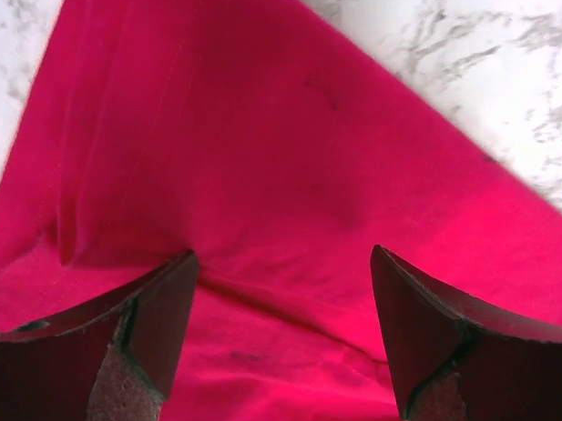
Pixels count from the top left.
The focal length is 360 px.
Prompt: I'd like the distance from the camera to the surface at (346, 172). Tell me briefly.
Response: About 14.5 cm from the camera.

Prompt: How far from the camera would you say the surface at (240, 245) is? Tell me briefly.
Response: 15.0 cm from the camera.

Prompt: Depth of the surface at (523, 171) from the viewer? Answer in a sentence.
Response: The camera is 17.1 cm from the surface at (523, 171).

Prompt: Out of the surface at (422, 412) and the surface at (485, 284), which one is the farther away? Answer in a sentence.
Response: The surface at (485, 284) is further.

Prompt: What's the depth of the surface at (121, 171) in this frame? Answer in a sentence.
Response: It's about 12.3 cm away.

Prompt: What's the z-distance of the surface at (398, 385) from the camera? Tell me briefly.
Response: 11.2 cm, roughly.

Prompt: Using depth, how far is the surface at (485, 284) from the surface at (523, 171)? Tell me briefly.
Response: Looks like 7.3 cm.

